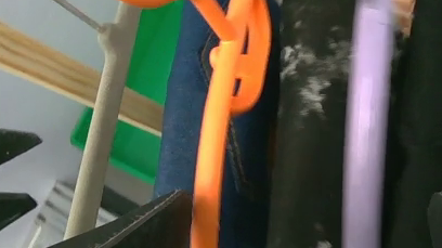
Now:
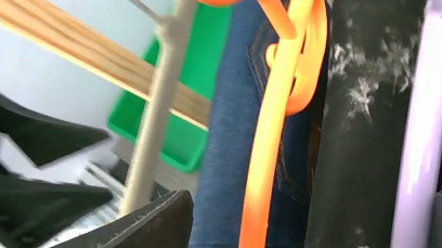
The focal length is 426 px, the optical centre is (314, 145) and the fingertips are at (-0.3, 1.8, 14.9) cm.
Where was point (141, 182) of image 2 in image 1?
[88, 191]
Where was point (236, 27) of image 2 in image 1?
[186, 33]
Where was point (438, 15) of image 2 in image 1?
[367, 7]
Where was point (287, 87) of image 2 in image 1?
[229, 87]
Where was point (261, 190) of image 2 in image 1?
[210, 191]
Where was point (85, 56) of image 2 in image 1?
[30, 69]
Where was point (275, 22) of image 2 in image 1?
[213, 23]
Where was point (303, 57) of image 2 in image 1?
[247, 58]
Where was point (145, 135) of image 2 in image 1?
[90, 143]
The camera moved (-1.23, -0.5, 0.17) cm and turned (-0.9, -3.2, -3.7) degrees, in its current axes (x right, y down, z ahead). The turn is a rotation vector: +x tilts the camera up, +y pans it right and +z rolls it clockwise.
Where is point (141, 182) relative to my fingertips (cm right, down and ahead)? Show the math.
Same point in image 1: (88, 191)
Lens distortion: small
Corrected for the turn = (88, 191) rotated by (0.9, 3.2, 3.7) degrees = (116, 170)
Disparity in x = 116 - 141 = -25 px
Pixels from centre = 116 - 314 = -198 px
Depth = (focal length * move right - pixels from centre * move ahead) / disparity = (426 * (-1.23) - (-198) * 0.17) / (-25) = (-523.98 - (-33.66)) / (-25) = -490.32 / (-25) = 19.6 cm
Right of the camera = (x - centre x) * depth / focal length = (141 - 314) * 19.6 / 426 = -8.0 cm
Down from the camera = (y - centre y) * depth / focal length = (182 - 145) * 19.6 / 426 = 1.7 cm
From the fingertips = (right, down, depth) - fingertips = (-8.0, 1.7, 19.6) - (-0.3, 1.8, 14.9) = (-7.7, -0.1, 4.7) cm
Is that point where the fingertips would close? no
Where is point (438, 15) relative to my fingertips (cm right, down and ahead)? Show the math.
Same point in image 1: (367, 7)
Lens distortion: small
Corrected for the turn = (367, 7) rotated by (0.9, 3.2, 3.7) degrees = (401, 3)
Disparity in x = 401 - 438 = -37 px
Pixels from centre = 401 - 314 = 87 px
Depth = (focal length * move right - pixels from centre * move ahead) / disparity = (426 * (-1.23) - 87 * 0.17) / (-37) = (-523.98 - 14.79) / (-37) = -538.77 / (-37) = 14.6 cm
Right of the camera = (x - centre x) * depth / focal length = (438 - 314) * 14.6 / 426 = 4.2 cm
Down from the camera = (y - centre y) * depth / focal length = (15 - 145) * 14.6 / 426 = -4.5 cm
From the fingertips = (right, down, depth) - fingertips = (4.2, -4.5, 14.6) - (-0.3, 1.8, 14.9) = (4.5, -6.3, -0.3) cm
Is that point where the fingertips would close? no
